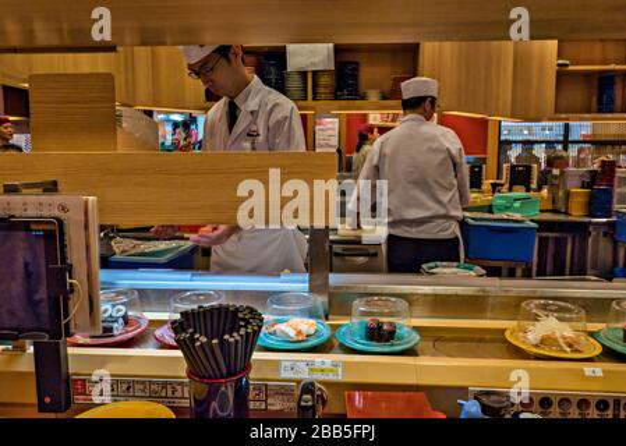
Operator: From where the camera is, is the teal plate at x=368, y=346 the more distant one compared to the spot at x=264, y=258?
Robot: no
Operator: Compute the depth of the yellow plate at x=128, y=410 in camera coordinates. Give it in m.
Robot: 1.21
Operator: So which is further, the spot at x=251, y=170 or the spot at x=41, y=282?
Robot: spot at x=251, y=170
